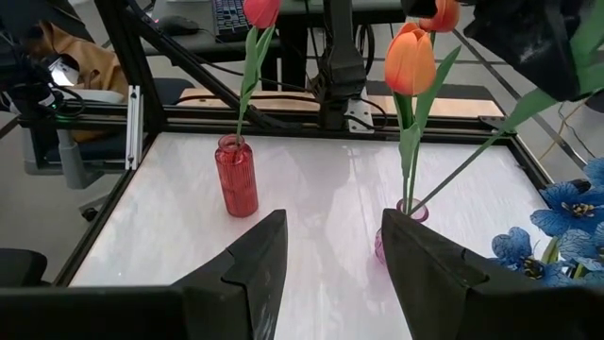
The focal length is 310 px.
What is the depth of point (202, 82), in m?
0.552
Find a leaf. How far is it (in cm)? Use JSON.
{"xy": [427, 97], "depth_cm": 22.0}
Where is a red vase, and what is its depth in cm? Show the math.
Location: (233, 155)
Opposite edges: (219, 177), (254, 173)
Size in pixels = √((254 - 219)² + (177 - 173)²) = 35 px
Actual size ≈ 4.9 cm
Depth = focal length × actual size / size in pixels = 310 × 4.9 / 35 = 43.4 cm
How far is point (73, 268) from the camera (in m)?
0.410
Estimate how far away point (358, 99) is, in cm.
68.0
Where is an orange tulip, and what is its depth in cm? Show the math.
Location: (410, 67)
Opposite edges: (410, 23), (410, 94)
Size in pixels = 94 - 23 = 71 px
Actual size ≈ 4.7 cm
Depth = focal length × actual size / size in pixels = 310 × 4.7 / 71 = 20.5 cm
